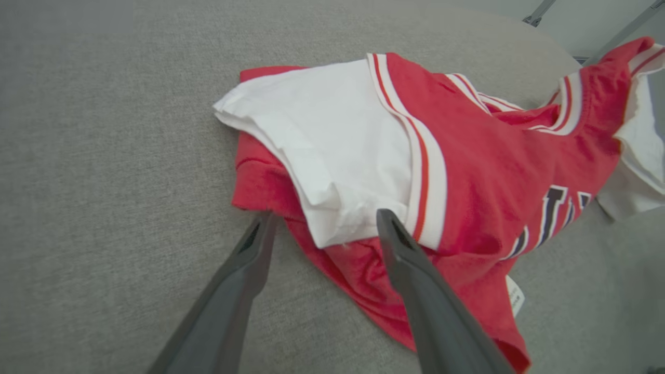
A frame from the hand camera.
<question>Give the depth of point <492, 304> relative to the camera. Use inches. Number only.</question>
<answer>5.2</answer>
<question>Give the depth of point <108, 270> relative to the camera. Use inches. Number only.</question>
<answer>4.3</answer>
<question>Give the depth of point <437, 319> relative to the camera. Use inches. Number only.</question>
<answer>2.5</answer>
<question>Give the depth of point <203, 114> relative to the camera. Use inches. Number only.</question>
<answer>6.1</answer>
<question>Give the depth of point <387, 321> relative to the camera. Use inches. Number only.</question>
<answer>5.1</answer>
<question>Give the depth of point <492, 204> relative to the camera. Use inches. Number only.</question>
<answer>5.1</answer>
